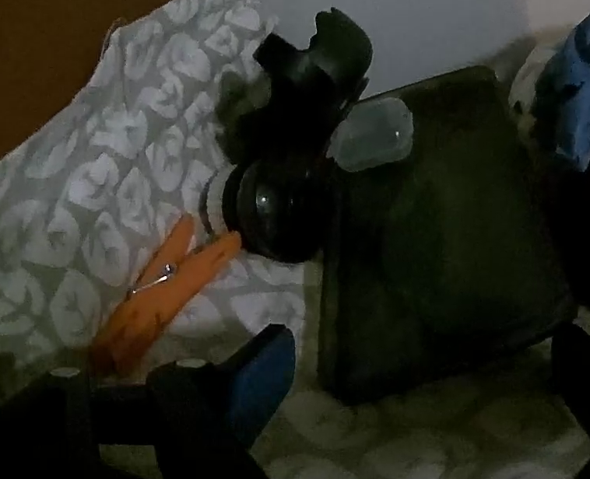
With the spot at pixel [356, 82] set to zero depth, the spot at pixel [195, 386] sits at -9.3 cm.
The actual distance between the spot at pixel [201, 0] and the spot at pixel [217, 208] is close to 7.1 cm.
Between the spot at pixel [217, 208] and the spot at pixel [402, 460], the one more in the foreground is the spot at pixel [402, 460].
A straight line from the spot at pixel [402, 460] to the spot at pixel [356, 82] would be 12.8 cm long.
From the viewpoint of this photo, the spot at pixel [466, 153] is 18.5 cm away.
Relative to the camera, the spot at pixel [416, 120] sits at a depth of 21.1 cm.
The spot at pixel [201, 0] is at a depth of 18.8 cm.
